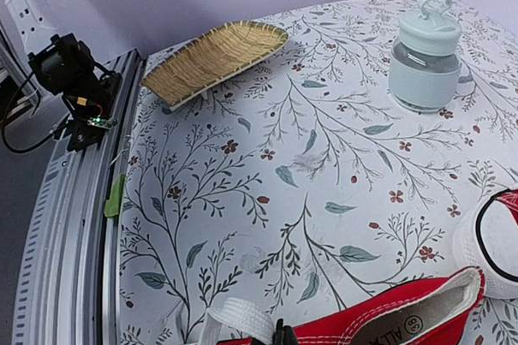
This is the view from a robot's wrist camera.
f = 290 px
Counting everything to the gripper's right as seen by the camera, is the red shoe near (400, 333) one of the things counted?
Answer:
yes
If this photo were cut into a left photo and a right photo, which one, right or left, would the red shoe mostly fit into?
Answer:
right
